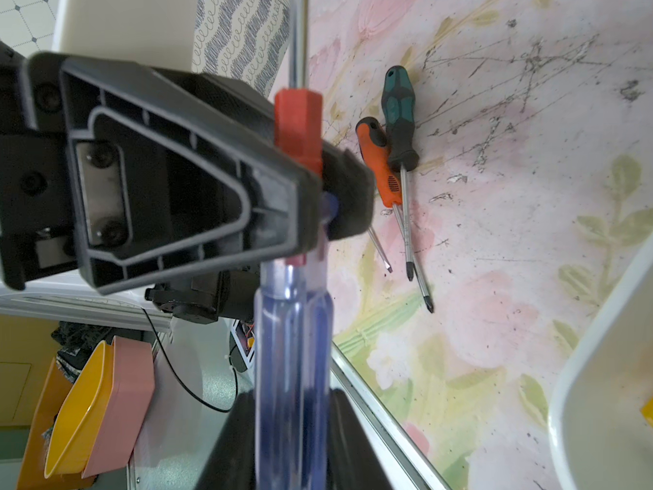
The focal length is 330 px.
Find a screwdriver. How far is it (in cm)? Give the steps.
Pixel: (396, 89)
Opposite edges: (395, 65), (410, 280)
Span in pixels = sqrt((410 - 395)^2 + (280 - 65)^2) = 216 px
True span ≈ 20.3 cm
Depth = focal length * true span / span in pixels = 330 * 20.3 / 216 = 31.0 cm
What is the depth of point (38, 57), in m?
0.091
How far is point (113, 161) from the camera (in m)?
0.100
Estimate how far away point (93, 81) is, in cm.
8.6
